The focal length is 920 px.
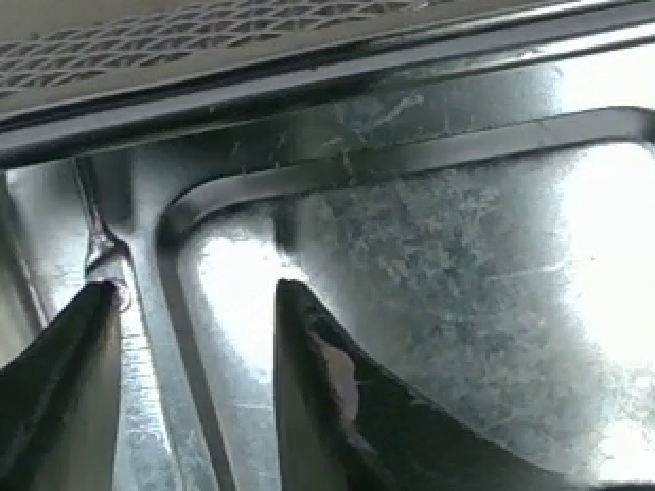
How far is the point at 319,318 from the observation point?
124 mm

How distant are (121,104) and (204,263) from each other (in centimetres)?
7.3

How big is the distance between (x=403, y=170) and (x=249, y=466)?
66 mm

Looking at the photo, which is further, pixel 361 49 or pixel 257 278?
pixel 257 278

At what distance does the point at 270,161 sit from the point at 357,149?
1.5 cm

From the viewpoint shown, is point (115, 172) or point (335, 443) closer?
point (335, 443)

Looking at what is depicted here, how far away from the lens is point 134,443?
0.573 feet

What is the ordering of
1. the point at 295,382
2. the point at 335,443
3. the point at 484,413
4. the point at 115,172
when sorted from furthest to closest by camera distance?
the point at 484,413 → the point at 115,172 → the point at 295,382 → the point at 335,443

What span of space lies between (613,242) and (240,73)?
0.316 feet

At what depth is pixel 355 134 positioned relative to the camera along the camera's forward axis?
15.3 centimetres

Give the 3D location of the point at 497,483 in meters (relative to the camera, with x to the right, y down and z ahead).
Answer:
(0.012, 0.018, 0.073)

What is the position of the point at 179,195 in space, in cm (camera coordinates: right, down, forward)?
(-2.6, -0.9, 15.5)

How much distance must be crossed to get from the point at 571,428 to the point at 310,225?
65mm

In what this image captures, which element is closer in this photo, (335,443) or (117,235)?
(335,443)

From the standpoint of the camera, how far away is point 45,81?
0.347ft

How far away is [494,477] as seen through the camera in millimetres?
75

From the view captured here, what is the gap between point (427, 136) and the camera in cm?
15.5

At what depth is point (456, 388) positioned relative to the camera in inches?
6.96

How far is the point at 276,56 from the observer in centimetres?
9.3

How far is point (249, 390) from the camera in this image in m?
0.173

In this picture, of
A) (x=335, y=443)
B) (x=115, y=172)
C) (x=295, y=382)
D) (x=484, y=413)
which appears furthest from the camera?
(x=484, y=413)

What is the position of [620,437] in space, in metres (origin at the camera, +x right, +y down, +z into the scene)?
(0.054, 0.036, 0.183)

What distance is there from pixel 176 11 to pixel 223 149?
0.024 metres
